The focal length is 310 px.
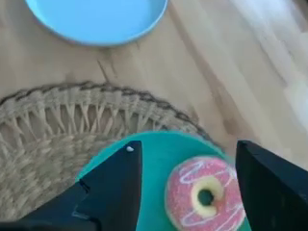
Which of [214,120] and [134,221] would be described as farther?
[214,120]

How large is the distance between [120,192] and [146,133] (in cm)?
24.6

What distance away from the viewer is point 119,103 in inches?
14.11

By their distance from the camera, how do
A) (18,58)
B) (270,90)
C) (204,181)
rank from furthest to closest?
(270,90) > (18,58) > (204,181)

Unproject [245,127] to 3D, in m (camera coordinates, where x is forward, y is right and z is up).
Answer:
(0.385, 0.115, -0.015)

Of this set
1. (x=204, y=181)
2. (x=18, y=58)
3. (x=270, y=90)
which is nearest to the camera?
(x=204, y=181)

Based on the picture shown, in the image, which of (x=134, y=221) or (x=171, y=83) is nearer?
(x=134, y=221)

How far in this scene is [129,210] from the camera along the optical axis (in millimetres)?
84

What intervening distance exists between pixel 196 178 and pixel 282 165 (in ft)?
0.721

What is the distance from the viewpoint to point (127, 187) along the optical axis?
79 millimetres

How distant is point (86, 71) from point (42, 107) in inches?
2.61

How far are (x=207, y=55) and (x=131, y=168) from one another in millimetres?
352

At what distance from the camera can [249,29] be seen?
445 millimetres

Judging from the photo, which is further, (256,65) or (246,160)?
(256,65)

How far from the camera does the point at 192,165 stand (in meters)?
0.304

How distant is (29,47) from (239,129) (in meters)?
0.270

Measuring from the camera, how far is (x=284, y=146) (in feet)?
1.262

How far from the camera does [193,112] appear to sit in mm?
379

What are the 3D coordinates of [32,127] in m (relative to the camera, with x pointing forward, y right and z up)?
(0.332, -0.127, -0.012)

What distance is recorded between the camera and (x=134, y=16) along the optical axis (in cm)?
41.0

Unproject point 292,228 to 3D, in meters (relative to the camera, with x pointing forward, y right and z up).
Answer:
(0.069, 0.031, -0.025)

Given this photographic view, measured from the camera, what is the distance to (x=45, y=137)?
0.330 m

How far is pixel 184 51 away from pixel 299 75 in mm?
171
